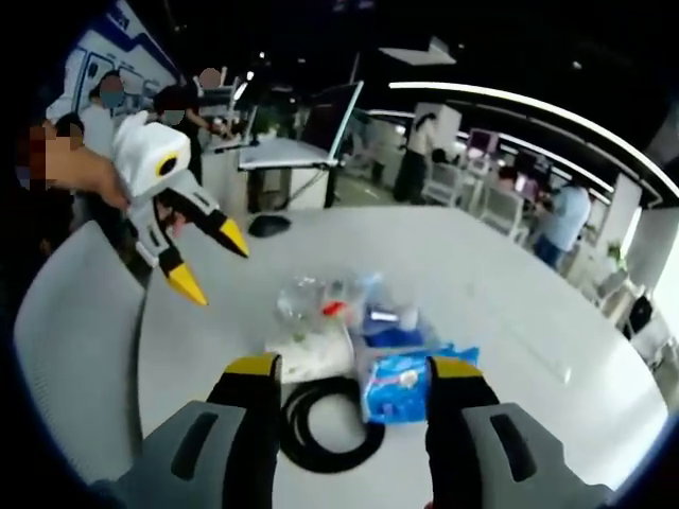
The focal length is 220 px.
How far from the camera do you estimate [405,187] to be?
3398mm

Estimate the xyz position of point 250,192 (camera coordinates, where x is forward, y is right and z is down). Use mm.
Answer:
(1694, -830, -549)

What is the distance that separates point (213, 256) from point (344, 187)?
3577 millimetres

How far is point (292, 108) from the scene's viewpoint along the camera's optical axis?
13.467ft

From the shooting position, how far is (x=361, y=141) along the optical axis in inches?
170.47

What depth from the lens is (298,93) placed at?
3971 mm

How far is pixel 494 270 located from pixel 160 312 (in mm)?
731

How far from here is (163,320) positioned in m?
0.228

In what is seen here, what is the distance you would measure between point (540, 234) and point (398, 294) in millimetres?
2523

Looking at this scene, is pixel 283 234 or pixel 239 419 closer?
pixel 239 419

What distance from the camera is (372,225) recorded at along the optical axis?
61.3cm

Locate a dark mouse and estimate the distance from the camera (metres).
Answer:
[267, 224], 0.467 metres

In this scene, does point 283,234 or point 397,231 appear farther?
point 397,231

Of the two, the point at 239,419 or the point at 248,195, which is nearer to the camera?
the point at 239,419

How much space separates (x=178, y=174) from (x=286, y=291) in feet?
0.747

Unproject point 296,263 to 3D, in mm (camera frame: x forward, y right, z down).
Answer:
(405, -99, 10)

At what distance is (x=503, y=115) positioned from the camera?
335.9cm

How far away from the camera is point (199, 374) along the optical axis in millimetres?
188

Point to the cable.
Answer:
[318, 424]
